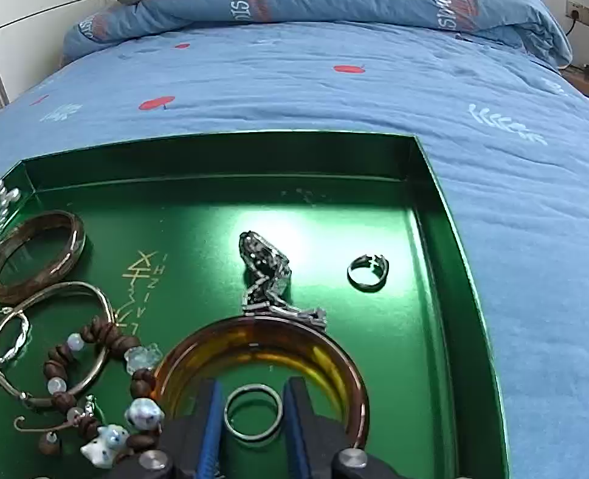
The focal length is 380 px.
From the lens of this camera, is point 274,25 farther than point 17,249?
Yes

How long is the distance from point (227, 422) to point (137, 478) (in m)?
0.062

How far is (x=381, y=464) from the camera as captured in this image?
6.7cm

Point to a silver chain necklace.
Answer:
(11, 196)

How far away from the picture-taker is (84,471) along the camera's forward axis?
100 millimetres

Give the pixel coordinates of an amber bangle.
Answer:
(340, 361)

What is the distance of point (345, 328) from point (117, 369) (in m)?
0.097

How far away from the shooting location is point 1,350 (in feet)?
0.447

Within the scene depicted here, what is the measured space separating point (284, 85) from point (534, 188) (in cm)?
29.1

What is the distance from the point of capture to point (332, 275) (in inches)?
6.84

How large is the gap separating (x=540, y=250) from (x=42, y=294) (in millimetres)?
282

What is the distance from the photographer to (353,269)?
0.576ft

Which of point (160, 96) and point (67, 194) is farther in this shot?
point (160, 96)

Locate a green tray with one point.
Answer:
(453, 221)

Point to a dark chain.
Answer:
[267, 269]

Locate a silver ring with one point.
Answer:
(253, 412)

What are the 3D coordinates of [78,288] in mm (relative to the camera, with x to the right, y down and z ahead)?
(-109, 22, 165)

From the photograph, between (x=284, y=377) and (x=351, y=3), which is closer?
(x=284, y=377)

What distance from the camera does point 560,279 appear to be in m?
0.171

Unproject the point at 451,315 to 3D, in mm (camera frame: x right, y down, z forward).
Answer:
(64, 28, 138)

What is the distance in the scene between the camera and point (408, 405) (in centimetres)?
12.2

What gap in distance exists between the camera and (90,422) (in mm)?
109

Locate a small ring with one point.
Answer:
[369,269]
